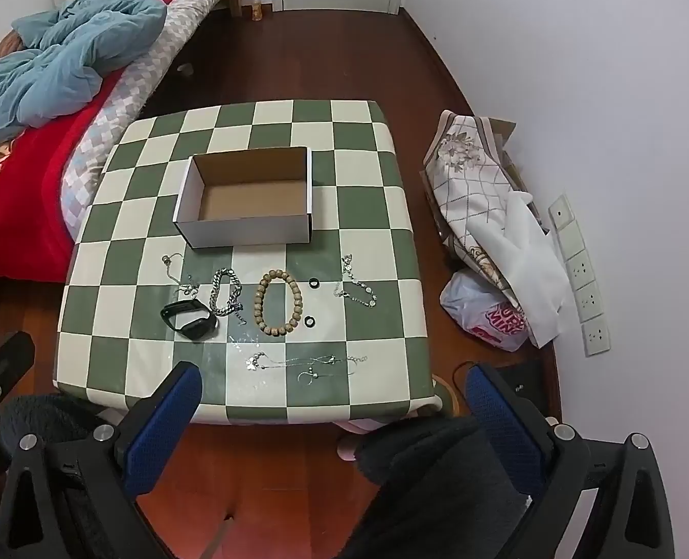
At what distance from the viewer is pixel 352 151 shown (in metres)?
0.523

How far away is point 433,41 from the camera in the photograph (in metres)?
1.418

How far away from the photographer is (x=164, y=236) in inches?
17.03

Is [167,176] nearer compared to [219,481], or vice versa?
[167,176]

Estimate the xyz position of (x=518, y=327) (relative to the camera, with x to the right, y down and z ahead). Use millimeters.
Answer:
(440, 123, 703)

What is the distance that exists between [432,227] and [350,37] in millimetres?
1445

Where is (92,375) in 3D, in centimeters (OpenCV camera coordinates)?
(-37.0, 14.5, 33.8)

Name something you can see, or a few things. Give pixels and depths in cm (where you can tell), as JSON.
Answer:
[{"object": "empty cardboard box", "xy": [247, 198], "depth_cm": 46.6}, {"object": "chain bracelet", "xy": [225, 293]}, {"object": "bead bracelet", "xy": [278, 302]}]

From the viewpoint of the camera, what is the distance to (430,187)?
0.897 m

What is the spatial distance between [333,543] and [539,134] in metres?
1.352

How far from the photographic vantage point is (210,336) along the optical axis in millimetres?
384

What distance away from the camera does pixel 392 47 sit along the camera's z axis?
1523mm

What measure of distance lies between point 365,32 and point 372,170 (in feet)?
5.849

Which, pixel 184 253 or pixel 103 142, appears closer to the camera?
pixel 184 253

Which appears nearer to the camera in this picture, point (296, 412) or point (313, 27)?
point (296, 412)

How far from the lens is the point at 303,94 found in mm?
1258

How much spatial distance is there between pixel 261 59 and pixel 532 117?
1.385 metres

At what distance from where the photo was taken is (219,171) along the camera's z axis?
0.444 meters
